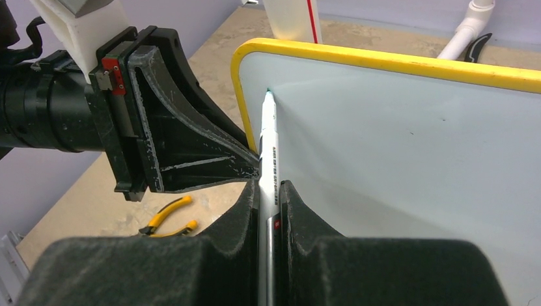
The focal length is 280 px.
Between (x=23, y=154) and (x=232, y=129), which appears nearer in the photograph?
(x=232, y=129)

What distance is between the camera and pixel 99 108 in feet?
0.506

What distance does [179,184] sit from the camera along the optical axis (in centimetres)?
20.8

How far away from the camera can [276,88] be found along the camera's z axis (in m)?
0.164

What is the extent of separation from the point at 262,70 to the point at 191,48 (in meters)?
0.592

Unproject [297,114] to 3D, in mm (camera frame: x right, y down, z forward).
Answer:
(16, -23, 168)

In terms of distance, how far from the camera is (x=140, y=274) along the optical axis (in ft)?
0.103

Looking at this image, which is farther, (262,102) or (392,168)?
(262,102)

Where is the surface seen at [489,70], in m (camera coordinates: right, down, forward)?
(0.081, -0.030, 0.102)

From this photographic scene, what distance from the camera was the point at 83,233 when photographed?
489 mm

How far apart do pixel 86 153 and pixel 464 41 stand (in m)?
0.717

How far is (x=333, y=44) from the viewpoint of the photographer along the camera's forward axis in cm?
54.9

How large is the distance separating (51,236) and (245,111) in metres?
0.524

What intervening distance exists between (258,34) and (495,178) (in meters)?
0.596

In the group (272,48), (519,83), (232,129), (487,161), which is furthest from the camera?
(232,129)

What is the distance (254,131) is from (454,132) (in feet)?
0.389

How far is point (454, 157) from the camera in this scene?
132 mm

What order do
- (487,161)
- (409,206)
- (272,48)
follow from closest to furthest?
(487,161) → (272,48) → (409,206)

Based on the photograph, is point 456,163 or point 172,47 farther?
point 172,47

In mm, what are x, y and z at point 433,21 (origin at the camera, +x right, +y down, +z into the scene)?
(289, -233, 496)

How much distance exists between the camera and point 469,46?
0.441 m

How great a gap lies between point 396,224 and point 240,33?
1.956 ft

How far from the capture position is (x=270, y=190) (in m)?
0.128
